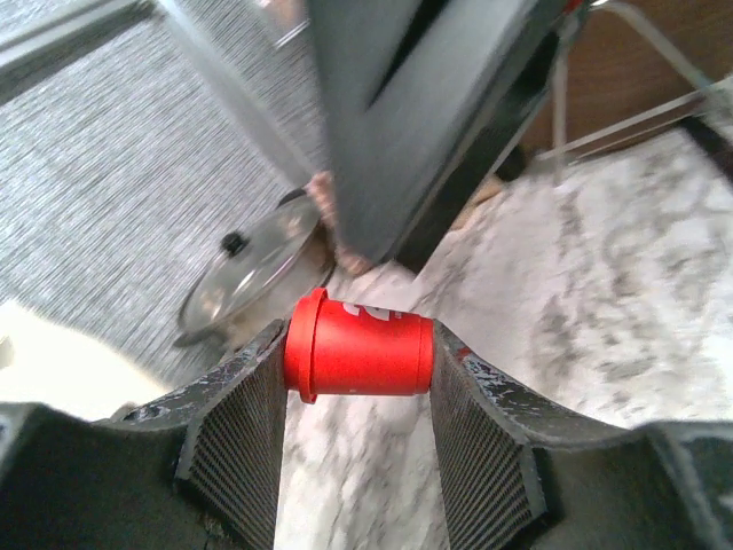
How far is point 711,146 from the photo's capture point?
37.8cm

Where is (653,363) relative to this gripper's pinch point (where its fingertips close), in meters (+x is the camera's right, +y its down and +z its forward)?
(0.184, 0.036, 0.125)

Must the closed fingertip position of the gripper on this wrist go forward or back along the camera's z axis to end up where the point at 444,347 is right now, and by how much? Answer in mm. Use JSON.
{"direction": "back", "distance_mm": 35}

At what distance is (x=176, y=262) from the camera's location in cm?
72.1

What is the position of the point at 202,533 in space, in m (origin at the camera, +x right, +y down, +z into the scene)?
(-0.027, 0.042, 0.072)

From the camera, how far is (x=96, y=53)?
2.200 feet

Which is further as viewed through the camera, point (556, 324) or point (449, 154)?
point (556, 324)

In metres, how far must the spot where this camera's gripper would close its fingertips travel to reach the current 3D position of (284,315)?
0.453

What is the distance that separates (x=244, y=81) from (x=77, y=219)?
39.1cm

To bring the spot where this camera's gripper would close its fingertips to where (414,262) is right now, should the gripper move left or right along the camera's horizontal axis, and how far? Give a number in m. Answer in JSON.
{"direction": "right", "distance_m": 0.024}

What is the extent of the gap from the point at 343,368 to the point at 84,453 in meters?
0.092

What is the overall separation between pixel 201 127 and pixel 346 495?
67.4 centimetres

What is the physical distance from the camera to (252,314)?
56.8cm

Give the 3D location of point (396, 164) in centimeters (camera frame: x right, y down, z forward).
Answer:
(0.6, -2.3, 9.4)

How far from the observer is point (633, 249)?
0.351m

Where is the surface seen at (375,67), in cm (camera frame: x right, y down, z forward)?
(0.2, -4.2, 9.0)

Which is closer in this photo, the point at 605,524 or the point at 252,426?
the point at 605,524

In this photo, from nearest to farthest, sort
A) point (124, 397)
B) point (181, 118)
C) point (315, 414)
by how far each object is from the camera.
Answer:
point (315, 414) < point (124, 397) < point (181, 118)

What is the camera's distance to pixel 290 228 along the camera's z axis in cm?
69.8

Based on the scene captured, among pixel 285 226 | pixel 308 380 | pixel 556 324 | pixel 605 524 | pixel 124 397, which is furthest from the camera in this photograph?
pixel 285 226

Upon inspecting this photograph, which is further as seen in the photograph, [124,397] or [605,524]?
[124,397]

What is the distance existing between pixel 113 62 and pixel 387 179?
0.777 meters

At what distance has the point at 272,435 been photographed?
10.9 cm

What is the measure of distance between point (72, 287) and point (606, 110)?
679 mm

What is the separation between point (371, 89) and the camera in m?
0.092

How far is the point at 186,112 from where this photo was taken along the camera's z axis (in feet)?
2.513

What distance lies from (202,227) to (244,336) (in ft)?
0.855
